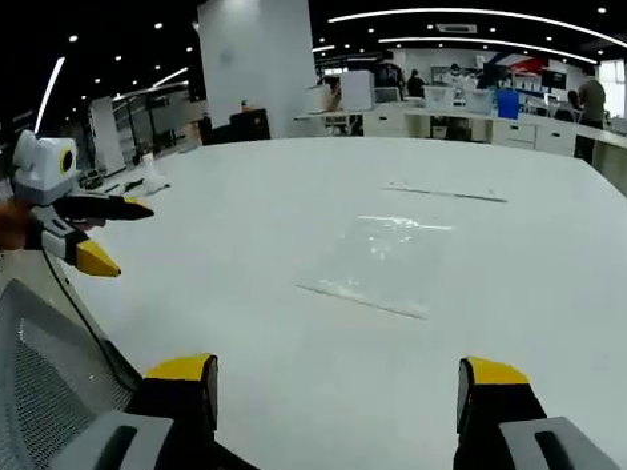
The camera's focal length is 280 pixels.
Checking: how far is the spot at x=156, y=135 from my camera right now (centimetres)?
498 centimetres
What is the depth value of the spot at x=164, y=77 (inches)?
180 inches
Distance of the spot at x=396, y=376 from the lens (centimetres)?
23 centimetres
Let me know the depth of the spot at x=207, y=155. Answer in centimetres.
135 centimetres
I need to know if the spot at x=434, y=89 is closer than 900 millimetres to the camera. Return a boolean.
false
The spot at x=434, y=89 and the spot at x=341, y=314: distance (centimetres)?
231 centimetres
